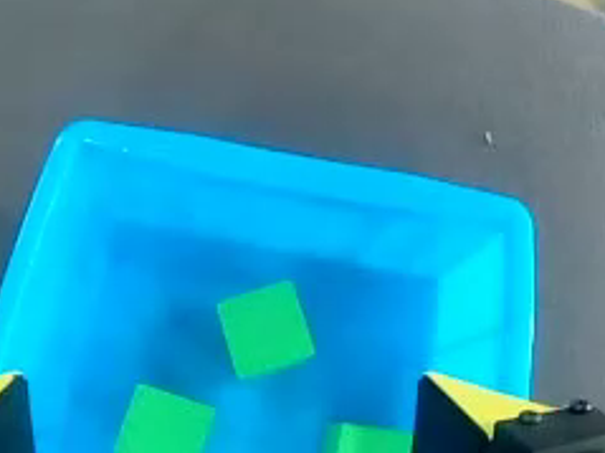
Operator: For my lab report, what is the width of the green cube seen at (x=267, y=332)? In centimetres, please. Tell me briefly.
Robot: 2.8 centimeters wide.
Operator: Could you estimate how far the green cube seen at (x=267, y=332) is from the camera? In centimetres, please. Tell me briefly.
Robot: It's about 18.6 centimeters away.
